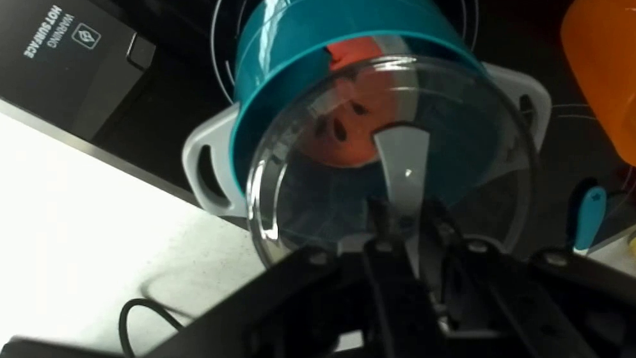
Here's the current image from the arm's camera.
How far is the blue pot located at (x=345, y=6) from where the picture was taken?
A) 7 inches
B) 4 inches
A)
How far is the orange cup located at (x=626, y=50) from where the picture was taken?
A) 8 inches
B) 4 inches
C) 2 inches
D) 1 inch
A)
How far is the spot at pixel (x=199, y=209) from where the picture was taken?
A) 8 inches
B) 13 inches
B)
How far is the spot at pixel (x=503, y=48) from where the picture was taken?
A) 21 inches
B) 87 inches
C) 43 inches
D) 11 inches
D)
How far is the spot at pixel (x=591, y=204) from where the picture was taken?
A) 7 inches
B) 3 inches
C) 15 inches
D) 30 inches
C)
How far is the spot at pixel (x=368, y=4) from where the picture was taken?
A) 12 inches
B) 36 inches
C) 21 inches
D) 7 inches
D)
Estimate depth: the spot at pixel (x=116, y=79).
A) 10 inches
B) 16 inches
A)
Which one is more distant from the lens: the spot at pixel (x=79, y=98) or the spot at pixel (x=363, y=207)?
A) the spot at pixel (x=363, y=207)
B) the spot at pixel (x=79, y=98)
B)
